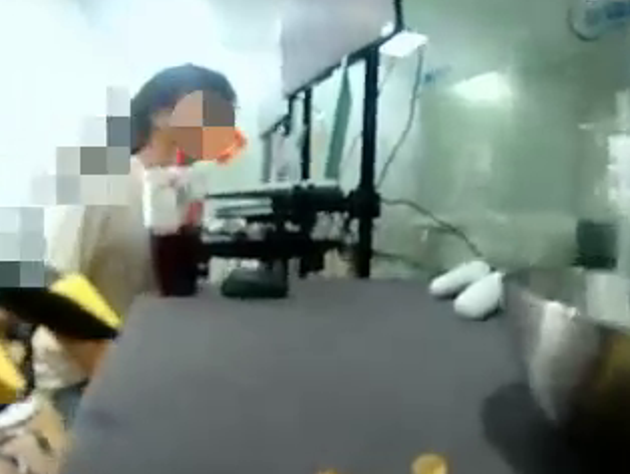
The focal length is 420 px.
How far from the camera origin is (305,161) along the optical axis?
1478 millimetres

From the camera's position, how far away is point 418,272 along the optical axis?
1250mm

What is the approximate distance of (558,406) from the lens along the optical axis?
0.516 feet

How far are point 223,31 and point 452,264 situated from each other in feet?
9.455

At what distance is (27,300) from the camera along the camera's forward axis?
0.650ft

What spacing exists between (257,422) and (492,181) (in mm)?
870

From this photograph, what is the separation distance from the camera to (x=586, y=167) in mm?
657

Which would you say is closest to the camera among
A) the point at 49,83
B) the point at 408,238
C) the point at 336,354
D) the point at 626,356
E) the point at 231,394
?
the point at 626,356

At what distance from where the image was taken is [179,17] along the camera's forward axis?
2.980 m

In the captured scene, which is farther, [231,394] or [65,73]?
[65,73]

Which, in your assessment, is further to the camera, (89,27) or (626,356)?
(89,27)

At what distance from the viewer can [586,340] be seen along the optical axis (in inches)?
5.25

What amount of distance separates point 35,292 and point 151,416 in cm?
10.6

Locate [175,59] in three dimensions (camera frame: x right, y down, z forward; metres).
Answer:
(-1.126, -1.479, 3.086)

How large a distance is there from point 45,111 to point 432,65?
293.1 centimetres

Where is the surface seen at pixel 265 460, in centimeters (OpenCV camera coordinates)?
(-2.7, 11.1, 19.0)

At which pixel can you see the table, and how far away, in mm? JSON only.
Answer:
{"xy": [177, 424], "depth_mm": 225}

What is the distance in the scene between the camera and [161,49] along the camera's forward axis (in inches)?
119.81
